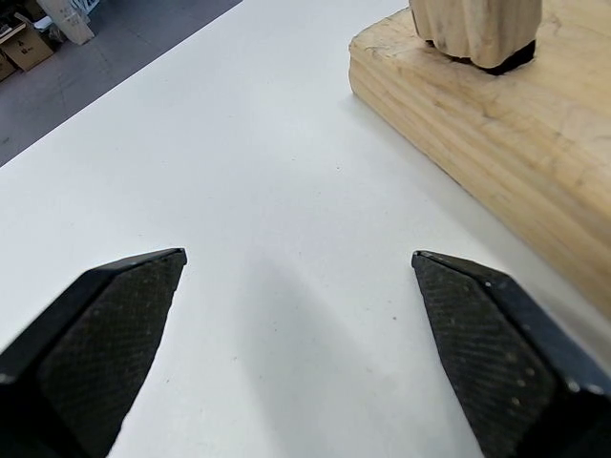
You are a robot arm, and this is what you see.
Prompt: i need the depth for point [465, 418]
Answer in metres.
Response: 0.076

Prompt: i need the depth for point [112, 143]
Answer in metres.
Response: 0.211

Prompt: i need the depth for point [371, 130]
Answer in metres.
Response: 0.142

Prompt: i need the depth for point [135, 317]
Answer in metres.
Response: 0.071

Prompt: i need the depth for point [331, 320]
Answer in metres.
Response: 0.100

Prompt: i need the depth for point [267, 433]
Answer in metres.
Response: 0.088

